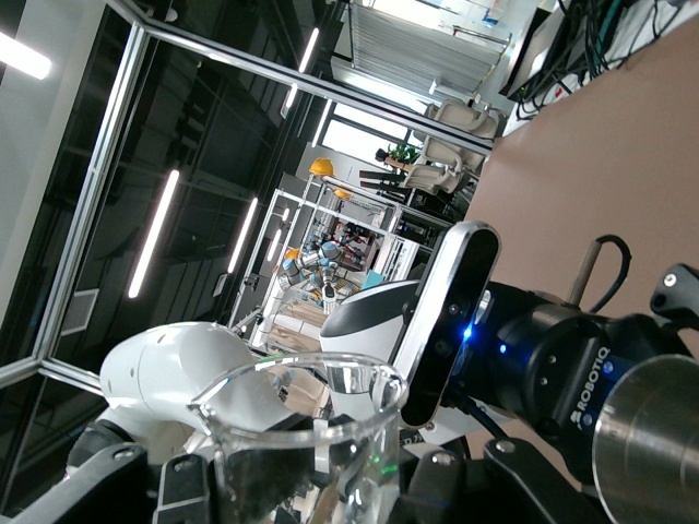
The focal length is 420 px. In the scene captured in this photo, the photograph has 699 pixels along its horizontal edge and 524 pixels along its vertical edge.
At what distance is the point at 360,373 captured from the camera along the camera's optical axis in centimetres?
14.0

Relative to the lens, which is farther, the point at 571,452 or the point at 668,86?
the point at 668,86

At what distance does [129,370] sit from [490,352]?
412 mm

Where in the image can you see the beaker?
(311,421)

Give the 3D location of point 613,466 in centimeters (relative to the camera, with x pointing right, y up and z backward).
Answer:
(8.4, -6.5, -13.5)

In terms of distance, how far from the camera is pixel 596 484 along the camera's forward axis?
13.6 centimetres

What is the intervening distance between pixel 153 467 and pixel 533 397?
176 mm

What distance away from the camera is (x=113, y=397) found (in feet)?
1.636

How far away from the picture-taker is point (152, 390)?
0.456 metres

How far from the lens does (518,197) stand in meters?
0.893

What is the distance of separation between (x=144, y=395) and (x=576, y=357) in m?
0.437

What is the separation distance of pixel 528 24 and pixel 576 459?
1.302 metres

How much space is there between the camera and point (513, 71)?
3.813ft

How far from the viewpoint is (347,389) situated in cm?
14.4

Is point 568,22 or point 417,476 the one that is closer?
point 417,476

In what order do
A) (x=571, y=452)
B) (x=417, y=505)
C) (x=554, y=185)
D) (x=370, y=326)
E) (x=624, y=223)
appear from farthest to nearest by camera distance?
(x=554, y=185) → (x=624, y=223) → (x=370, y=326) → (x=571, y=452) → (x=417, y=505)

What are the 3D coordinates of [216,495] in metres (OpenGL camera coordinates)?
(-0.031, -0.052, -0.095)

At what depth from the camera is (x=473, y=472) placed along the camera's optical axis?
10.6 centimetres
